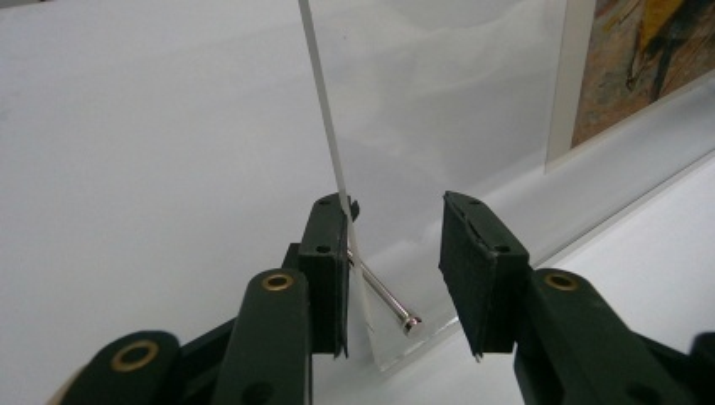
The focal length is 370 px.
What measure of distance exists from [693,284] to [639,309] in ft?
0.109

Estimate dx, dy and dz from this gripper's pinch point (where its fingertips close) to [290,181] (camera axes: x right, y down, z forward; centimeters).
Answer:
(-4.5, -1.9, 8.3)

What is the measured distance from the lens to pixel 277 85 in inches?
9.88

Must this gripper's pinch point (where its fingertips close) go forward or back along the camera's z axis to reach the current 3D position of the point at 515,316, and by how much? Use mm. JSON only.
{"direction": "back", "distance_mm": 37}

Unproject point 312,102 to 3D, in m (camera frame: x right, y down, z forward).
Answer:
(-0.030, -0.066, 0.240)

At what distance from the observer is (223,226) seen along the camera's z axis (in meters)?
0.178

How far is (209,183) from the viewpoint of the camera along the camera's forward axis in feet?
0.639

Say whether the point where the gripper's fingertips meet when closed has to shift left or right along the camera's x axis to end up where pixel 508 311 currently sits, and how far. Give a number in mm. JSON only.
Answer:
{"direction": "right", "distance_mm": 22}

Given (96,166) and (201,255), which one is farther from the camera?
(96,166)

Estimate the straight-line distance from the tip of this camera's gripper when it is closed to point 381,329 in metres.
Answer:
0.045

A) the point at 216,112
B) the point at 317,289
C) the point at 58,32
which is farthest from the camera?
the point at 58,32

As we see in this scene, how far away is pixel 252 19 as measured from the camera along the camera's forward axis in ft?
1.015

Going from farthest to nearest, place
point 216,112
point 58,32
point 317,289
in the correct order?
1. point 58,32
2. point 216,112
3. point 317,289

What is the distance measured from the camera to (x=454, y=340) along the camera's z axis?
0.454ft

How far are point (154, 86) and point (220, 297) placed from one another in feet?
0.559

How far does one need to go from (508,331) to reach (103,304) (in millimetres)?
157

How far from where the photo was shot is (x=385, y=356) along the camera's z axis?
13.8 centimetres

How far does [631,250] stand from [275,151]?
19.0 cm

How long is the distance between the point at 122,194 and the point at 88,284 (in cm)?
5.1

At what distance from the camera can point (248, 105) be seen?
0.236 m

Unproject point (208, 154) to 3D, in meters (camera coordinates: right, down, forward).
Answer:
(-0.085, -0.028, 0.208)

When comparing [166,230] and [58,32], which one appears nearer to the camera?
[166,230]

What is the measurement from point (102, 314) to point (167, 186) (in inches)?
2.75

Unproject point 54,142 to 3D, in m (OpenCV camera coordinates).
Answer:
(-0.177, -0.035, 0.212)

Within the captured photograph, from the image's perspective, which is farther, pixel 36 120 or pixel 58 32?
pixel 58 32

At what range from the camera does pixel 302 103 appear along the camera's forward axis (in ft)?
0.785

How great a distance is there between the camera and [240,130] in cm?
22.1
